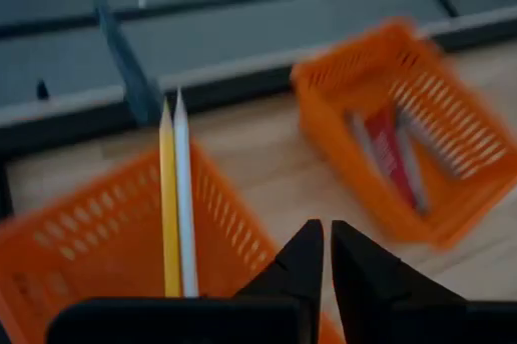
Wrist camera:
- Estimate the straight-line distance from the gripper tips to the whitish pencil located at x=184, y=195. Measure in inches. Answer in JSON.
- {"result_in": 3.9}
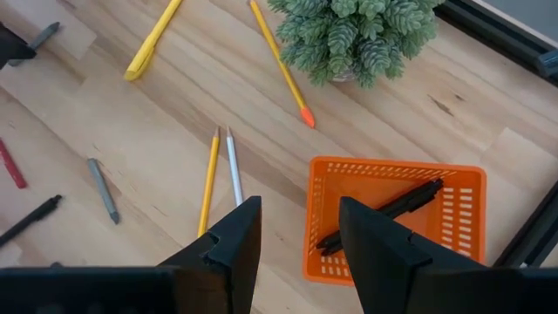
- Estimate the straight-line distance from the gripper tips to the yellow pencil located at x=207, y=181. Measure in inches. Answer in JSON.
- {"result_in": 9.4}
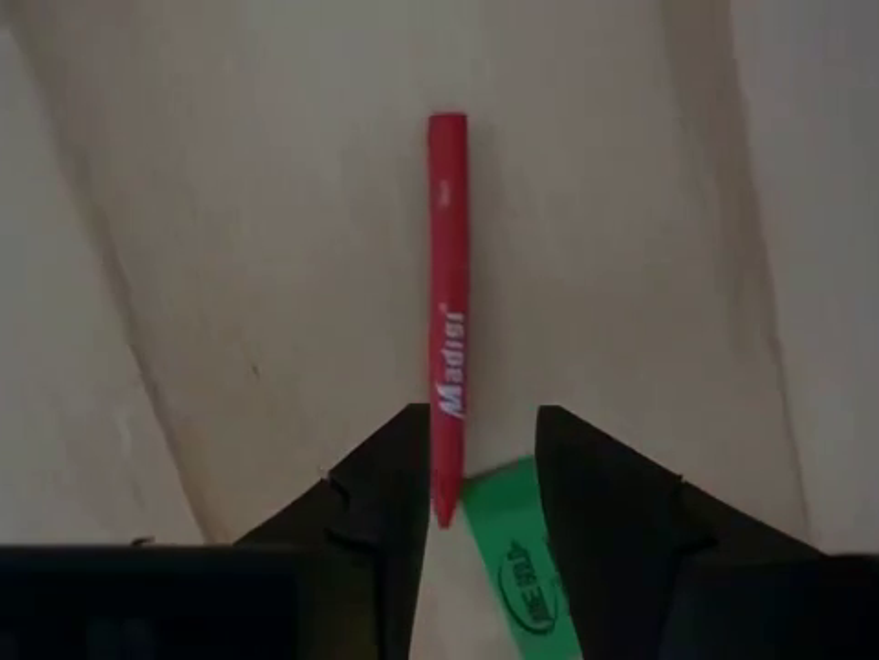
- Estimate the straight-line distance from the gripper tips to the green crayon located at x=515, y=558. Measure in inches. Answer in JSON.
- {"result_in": 1.8}
